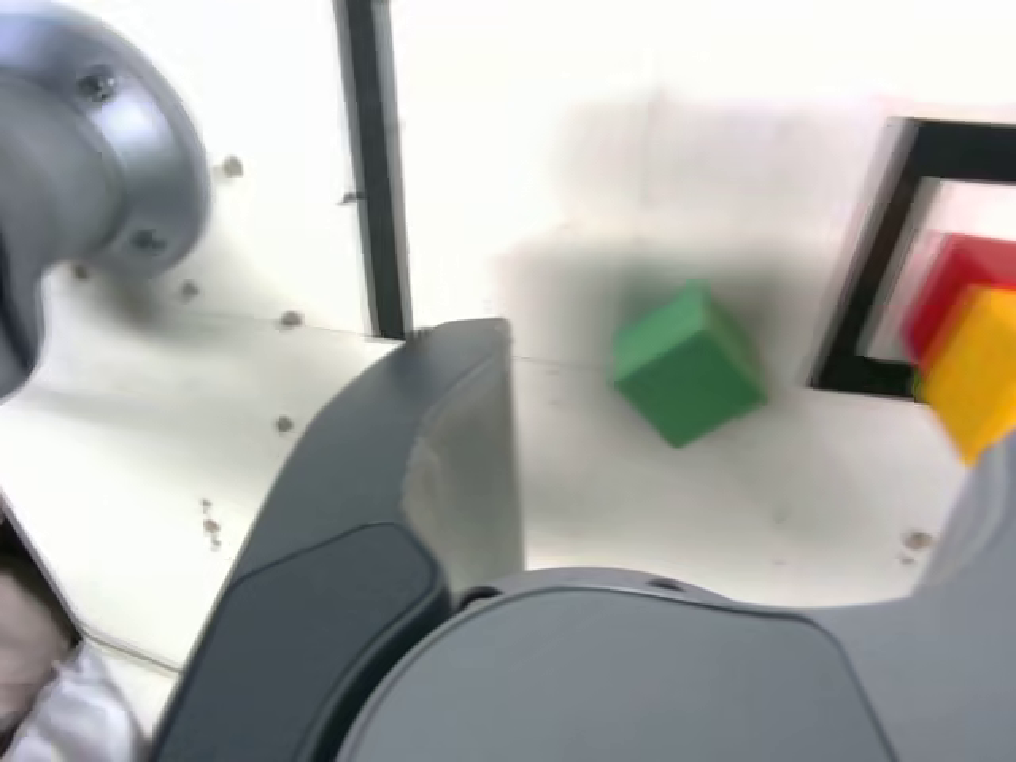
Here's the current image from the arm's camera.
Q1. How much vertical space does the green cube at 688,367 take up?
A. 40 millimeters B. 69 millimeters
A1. A. 40 millimeters

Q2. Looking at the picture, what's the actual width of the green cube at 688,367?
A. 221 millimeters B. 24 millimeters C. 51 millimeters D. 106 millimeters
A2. C. 51 millimeters

